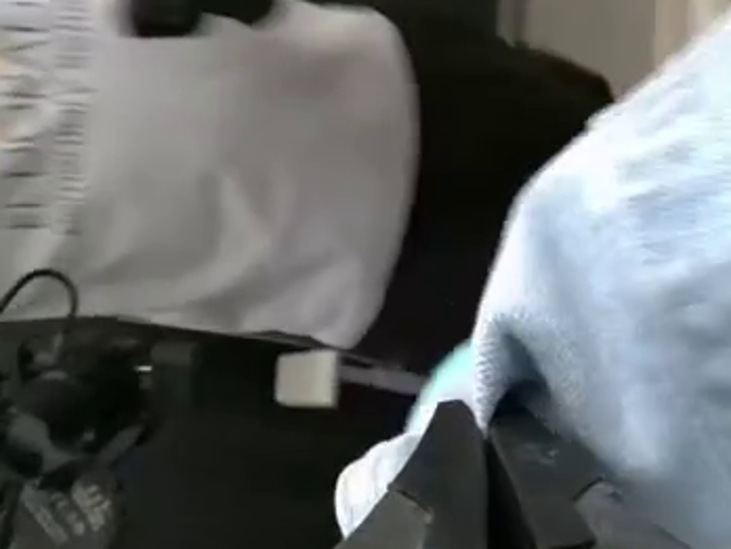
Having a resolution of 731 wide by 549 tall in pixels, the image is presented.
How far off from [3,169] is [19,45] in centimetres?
10.0

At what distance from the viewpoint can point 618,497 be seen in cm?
6.9

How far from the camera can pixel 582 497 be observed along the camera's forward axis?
70 mm

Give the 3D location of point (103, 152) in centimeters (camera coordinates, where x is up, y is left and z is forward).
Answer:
(10.0, 21.6, 57.7)

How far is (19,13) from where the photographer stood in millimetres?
568

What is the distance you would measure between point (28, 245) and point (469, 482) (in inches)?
23.26

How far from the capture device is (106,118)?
57.6 cm

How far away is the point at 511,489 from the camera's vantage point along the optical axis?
0.239 ft

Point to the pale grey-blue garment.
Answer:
[589,434]

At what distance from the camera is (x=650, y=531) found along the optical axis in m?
0.061

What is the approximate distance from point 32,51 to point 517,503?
609mm

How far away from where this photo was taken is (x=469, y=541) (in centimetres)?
6.2

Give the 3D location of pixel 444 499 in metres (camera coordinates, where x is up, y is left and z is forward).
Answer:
(-0.024, -0.008, 0.070)

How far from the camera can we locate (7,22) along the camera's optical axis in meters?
0.568
